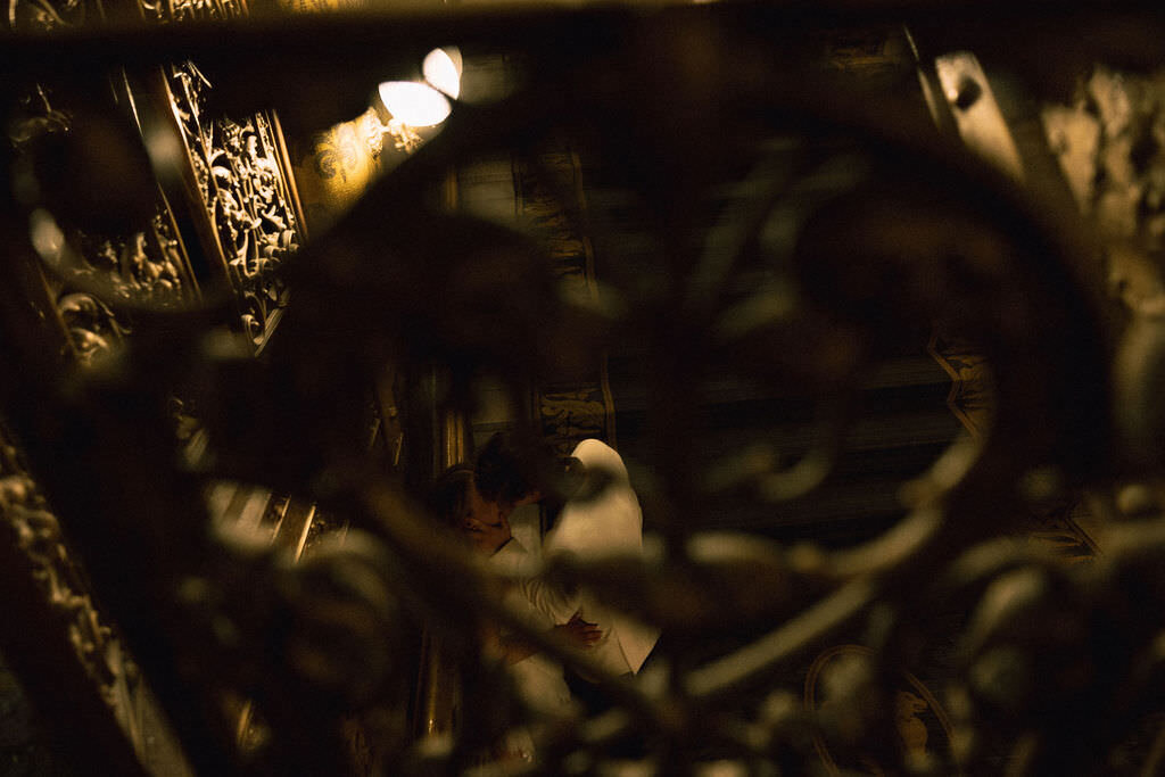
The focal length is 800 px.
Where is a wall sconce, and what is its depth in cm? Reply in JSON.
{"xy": [422, 97], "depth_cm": 245.1}
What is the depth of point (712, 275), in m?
0.804
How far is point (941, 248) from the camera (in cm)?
77.6
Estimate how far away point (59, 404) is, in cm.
86.1
